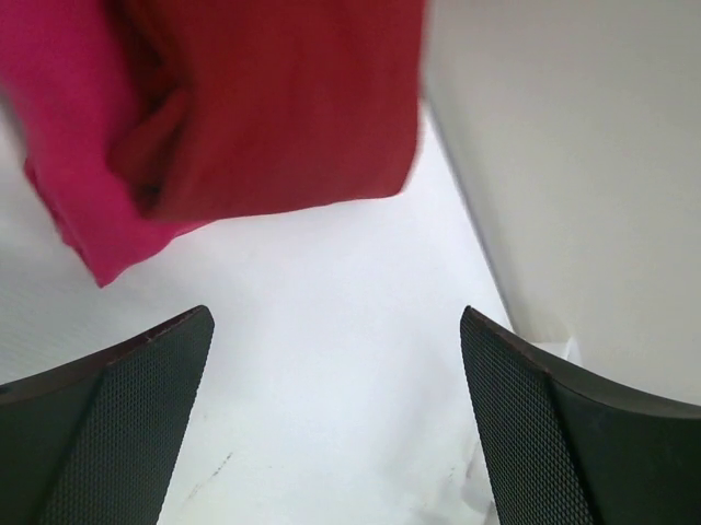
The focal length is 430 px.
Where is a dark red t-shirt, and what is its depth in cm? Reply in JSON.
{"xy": [275, 109], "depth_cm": 23.8}
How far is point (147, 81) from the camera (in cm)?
21.2
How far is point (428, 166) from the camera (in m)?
0.489
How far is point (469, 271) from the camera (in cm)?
62.3
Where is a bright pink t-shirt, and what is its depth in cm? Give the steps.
Position in the image: (77, 209)
Edges: (29, 152), (137, 109)
Span in pixels = sqrt((137 - 29)^2 + (152 - 109)^2) = 116 px
True span ≈ 5.1 cm
Depth = focal length * true span / span in pixels = 430 * 5.1 / 116 = 18.9 cm
